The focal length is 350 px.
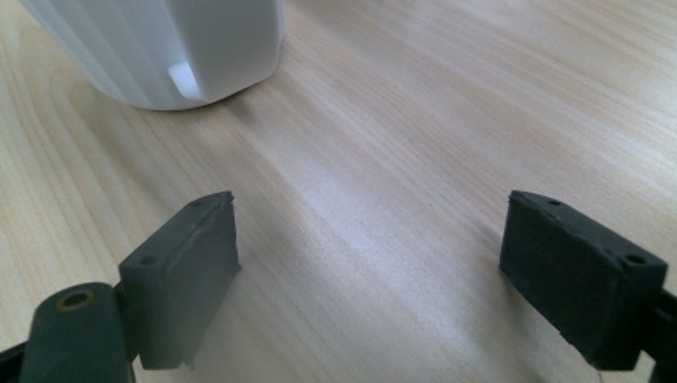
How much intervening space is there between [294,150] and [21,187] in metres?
0.093

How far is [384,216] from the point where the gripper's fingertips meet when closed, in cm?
0.6

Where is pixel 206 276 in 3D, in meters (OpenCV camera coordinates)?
(-0.028, 0.019, 0.075)

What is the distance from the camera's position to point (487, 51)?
0.480ft

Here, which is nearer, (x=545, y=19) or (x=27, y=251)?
(x=27, y=251)

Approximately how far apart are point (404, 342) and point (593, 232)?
0.052 metres

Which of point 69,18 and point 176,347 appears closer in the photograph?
point 176,347

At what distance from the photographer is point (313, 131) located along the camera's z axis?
0.127 m

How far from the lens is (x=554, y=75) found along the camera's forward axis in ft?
0.455

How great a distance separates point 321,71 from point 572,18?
118 mm

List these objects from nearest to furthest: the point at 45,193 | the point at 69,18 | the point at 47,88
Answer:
the point at 69,18, the point at 45,193, the point at 47,88

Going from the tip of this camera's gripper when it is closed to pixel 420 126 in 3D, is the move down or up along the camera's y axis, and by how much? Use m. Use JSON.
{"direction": "up", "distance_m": 0.030}

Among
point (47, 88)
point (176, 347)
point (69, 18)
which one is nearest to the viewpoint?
point (176, 347)

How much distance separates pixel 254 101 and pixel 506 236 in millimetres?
100

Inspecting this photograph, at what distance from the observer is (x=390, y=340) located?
0.092 m

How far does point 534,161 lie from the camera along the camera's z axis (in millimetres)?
119

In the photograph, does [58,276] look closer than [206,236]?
No

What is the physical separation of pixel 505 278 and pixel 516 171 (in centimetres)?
3.8

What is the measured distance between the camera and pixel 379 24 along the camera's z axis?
156 mm

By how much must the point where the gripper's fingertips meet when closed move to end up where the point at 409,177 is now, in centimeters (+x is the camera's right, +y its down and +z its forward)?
(1.5, -1.1, 0.4)

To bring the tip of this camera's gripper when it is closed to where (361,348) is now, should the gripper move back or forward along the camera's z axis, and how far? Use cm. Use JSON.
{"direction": "back", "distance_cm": 2.1}

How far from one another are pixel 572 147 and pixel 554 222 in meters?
0.067

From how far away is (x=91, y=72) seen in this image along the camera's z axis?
115 mm

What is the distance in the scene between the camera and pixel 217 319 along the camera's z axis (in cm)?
9.5

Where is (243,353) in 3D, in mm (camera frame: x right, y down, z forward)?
(-25, 43, 91)

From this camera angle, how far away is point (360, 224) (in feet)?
0.357

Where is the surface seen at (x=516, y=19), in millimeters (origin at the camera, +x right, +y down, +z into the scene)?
(81, -78, 156)
